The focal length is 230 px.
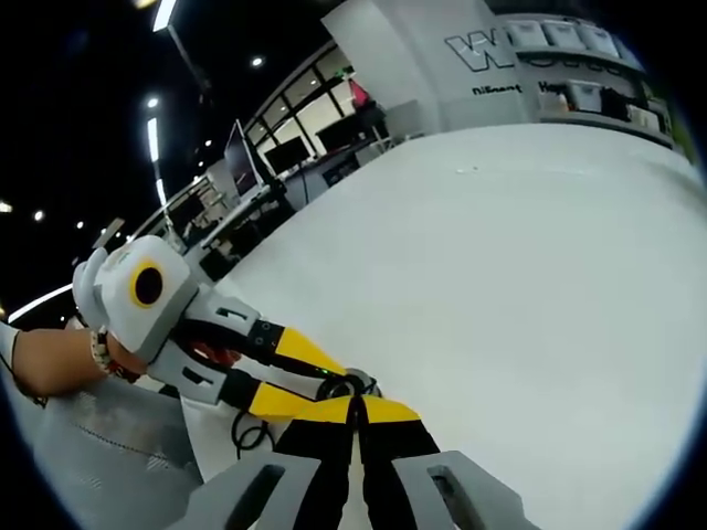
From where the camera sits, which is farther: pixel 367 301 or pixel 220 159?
pixel 220 159

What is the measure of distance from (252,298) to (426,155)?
1.895 ft

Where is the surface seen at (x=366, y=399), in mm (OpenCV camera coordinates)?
(4, 54, 97)

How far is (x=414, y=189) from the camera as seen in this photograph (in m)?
0.40

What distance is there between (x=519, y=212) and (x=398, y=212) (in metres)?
0.18

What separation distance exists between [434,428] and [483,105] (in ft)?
3.92

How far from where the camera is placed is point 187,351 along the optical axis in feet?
0.40

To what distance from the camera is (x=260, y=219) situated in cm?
226.2

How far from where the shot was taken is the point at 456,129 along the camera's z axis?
0.89 m

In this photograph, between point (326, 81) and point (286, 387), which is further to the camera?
point (326, 81)

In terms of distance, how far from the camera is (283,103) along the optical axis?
3.04 meters

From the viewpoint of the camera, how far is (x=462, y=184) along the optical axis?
333 millimetres

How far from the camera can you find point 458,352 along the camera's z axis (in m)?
0.14

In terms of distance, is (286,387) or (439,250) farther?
(439,250)

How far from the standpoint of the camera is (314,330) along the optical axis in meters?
0.22

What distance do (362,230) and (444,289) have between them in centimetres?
19.3

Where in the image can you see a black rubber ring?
(337,387)

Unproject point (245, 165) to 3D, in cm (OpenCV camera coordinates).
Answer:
(-33.6, -35.2, 59.0)
